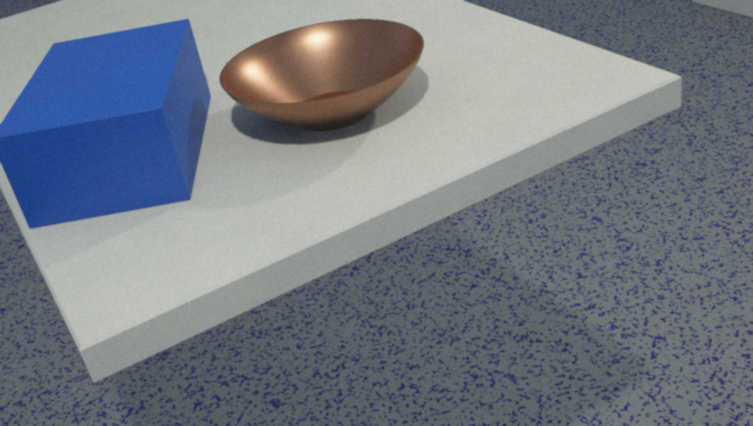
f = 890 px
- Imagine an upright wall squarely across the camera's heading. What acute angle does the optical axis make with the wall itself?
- 59°
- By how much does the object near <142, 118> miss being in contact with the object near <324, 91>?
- 1.1 in
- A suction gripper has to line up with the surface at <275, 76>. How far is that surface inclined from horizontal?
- 42°
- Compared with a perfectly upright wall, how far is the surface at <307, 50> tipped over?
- 43°
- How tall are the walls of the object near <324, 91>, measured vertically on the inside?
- 1.9 in
